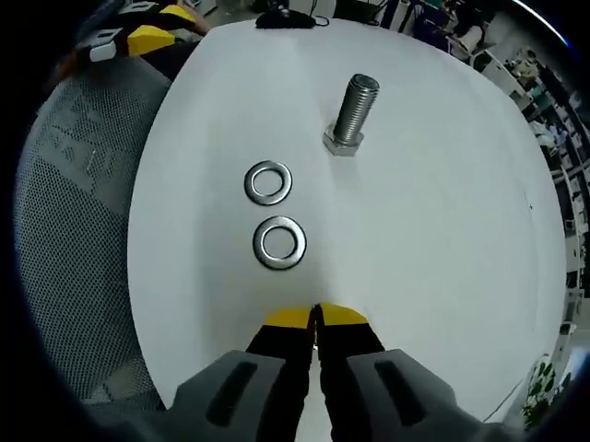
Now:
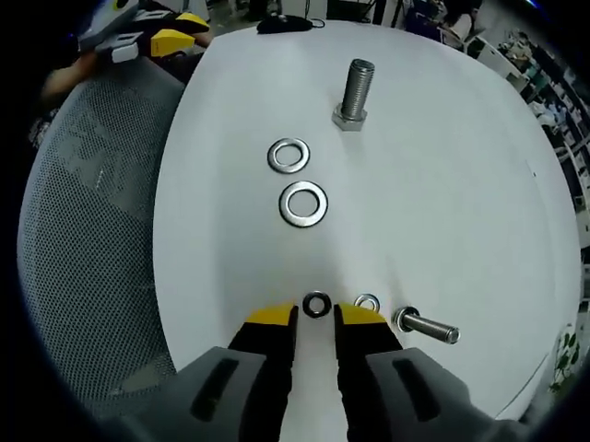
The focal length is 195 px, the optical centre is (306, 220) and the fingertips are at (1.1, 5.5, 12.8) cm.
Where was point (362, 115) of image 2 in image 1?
[358, 139]
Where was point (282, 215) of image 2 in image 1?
[256, 254]
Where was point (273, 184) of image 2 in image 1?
[249, 215]
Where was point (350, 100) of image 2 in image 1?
[345, 123]
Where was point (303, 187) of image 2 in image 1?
[281, 224]
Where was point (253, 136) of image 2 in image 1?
[234, 153]
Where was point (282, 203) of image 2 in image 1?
[256, 241]
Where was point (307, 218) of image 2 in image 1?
[283, 260]
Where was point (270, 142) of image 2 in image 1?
[250, 164]
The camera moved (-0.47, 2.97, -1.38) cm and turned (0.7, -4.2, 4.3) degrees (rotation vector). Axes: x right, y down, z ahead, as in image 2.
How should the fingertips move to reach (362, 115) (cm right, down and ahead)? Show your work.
Same point in image 1: (358, 139)
Lens distortion: too large to triangulate
Estimated depth ≈ 15.4 cm
Right of the camera ≈ 5.1 cm
Down from the camera ≈ -9.5 cm
From the fingertips = (right, down, depth) − fingertips = (5.1, -9.5, 15.4) − (1.1, 5.5, 12.8) = (4.0, -15.0, 2.6) cm
Is that point where the fingertips would close? no
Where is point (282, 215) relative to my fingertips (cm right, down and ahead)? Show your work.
Same point in image 1: (256, 254)
Lens distortion: small
Without the rotation = (256, 254) rotated by (-0.7, 4.2, -4.3) degrees = (274, 259)
Shift in y = 259 − 215 = 44 px
Pixels from centre = 259 − 220 = 39 px
Depth = (focal length × move down − pixels from centre × move ahead) ÷ shift = (195 × 2.97 − 39 × (-1.38)) ÷ 44 = (579.15 − (-53.82)) ÷ 44 = 632.97 ÷ 44 = 14.4 cm
Right of the camera = (x − centre x) × depth ÷ focal length = (282 − 306) × 14.4 ÷ 195 = -1.8 cm
Down from the camera = (y − centre y) × depth ÷ focal length = (215 − 220) × 14.4 ÷ 195 = -0.4 cm
From the fingertips = (right, down, depth) − fingertips = (-1.8, -0.4, 14.4) − (1.1, 5.5, 12.8) = (-2.9, -5.9, 1.6) cm
Is that point where the fingertips would close? no
